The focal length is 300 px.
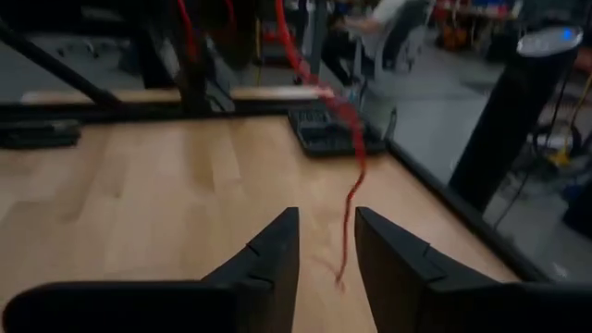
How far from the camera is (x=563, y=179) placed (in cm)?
201.6

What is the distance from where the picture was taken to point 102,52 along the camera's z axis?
337.3 cm

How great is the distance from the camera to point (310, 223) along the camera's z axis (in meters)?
0.418

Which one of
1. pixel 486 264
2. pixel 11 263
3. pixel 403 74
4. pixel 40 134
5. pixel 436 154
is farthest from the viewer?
pixel 403 74

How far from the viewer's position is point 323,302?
32.0 cm

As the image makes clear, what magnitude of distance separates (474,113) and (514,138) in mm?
2704

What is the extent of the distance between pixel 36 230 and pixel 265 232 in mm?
417

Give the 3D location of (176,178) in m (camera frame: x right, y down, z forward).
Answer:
(-0.191, 0.017, 0.469)

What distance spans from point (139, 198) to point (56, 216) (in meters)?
0.096

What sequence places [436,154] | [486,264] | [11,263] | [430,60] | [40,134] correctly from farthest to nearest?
[430,60], [436,154], [40,134], [486,264], [11,263]

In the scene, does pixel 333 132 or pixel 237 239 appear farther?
pixel 333 132

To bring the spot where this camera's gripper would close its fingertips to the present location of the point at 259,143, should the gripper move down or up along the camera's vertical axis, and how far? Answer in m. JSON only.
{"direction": "up", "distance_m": 0.066}

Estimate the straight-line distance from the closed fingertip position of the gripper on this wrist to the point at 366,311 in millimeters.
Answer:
253

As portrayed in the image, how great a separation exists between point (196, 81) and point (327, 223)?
40.5cm

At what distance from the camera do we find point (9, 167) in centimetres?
45.2

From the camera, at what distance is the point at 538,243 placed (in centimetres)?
157.0

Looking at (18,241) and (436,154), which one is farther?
(436,154)

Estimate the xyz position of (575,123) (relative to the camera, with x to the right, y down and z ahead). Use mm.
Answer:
(2002, -323, 2150)

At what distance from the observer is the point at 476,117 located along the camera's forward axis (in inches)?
121.74

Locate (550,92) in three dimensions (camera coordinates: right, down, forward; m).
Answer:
(0.663, -0.198, 0.782)

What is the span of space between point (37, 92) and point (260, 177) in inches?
22.72

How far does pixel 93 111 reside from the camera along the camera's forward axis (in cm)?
59.5

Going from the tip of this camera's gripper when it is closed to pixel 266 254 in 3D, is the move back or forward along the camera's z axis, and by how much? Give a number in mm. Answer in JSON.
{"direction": "back", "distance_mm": 41}

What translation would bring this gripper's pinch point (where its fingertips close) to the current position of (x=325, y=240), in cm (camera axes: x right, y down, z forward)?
(2.4, 7.6, 28.5)

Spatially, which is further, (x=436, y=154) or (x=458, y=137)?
(x=458, y=137)

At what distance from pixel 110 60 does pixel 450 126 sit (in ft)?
12.117

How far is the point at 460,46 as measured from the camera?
5392 mm
